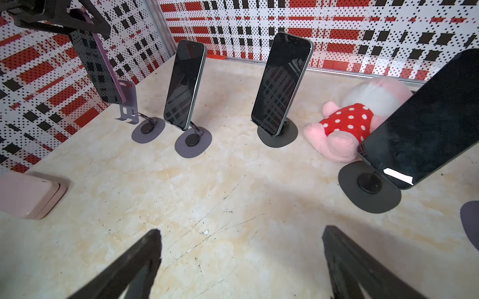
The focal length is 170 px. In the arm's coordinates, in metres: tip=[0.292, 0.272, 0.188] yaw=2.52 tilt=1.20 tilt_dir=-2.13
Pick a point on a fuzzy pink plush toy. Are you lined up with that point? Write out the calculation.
Fuzzy pink plush toy: at (335, 136)
Going straight down, the gripper lands at: (261, 277)
Gap right in the picture ≈ 0.127 m
Gap up in the picture ≈ 0.146 m
Picture right, in the arm's axes = (cos(yaw), sin(yaw)) = (cos(2.52), sin(2.52)) = (-0.813, 0.582)
Picture up, in the arm's axes = (-sin(yaw), cos(yaw)) = (-0.582, -0.813)
Move = gap right × picture right + gap up × picture up = 0.127 × (-0.813, 0.582) + 0.146 × (-0.582, -0.813) = (-0.188, -0.045) m
Target = tip + move = (0.292, 0.272) + (-0.188, -0.045) = (0.104, 0.227) m
Length of the move = √((-0.188)² + (-0.045)²) = 0.193 m
Lined up (within 0.02 m)? 0.193 ≥ 0.02, so no
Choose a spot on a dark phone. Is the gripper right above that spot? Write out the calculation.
Dark phone: at (431, 129)
Going straight down, the gripper lands at: (261, 277)
Gap right in the picture ≈ 0.209 m
Gap up in the picture ≈ 0.109 m
Picture right, in the arm's axes = (cos(yaw), sin(yaw)) = (cos(2.52), sin(2.52)) = (-0.813, 0.582)
Picture up, in the arm's axes = (-sin(yaw), cos(yaw)) = (-0.582, -0.813)
Move = gap right × picture right + gap up × picture up = 0.209 × (-0.813, 0.582) + 0.109 × (-0.582, -0.813) = (-0.233, 0.033) m
Target = tip + move = (0.292, 0.272) + (-0.233, 0.033) = (0.059, 0.305) m
Length of the move = √((-0.233)² + 0.033²) = 0.235 m
Lined up (within 0.02 m)? 0.235 ≥ 0.02, so no
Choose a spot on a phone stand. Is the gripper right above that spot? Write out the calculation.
Phone stand: at (368, 190)
Going straight down, the gripper lands at: (261, 277)
Gap right in the picture ≈ 0.177 m
Gap up in the picture ≈ 0.097 m
Picture right, in the arm's axes = (cos(yaw), sin(yaw)) = (cos(2.52), sin(2.52)) = (-0.813, 0.582)
Picture up, in the arm's axes = (-sin(yaw), cos(yaw)) = (-0.582, -0.813)
Move = gap right × picture right + gap up × picture up = 0.177 × (-0.813, 0.582) + 0.097 × (-0.582, -0.813) = (-0.200, 0.024) m
Target = tip + move = (0.292, 0.272) + (-0.200, 0.024) = (0.092, 0.296) m
Length of the move = √((-0.200)² + 0.024²) = 0.201 m
Lined up (within 0.02 m)? 0.201 ≥ 0.02, so no
